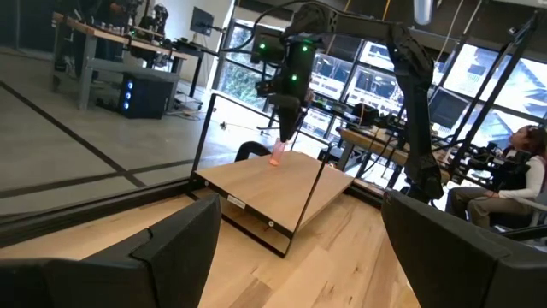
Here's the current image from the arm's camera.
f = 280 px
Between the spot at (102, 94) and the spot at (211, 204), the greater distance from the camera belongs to the spot at (102, 94).
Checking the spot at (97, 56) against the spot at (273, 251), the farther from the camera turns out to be the spot at (97, 56).
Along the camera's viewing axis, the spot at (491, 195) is 2.00m out.
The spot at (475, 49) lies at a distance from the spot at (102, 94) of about 4.43m.
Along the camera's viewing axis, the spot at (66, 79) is 3.14m out.
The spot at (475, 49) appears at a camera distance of 3.35m.
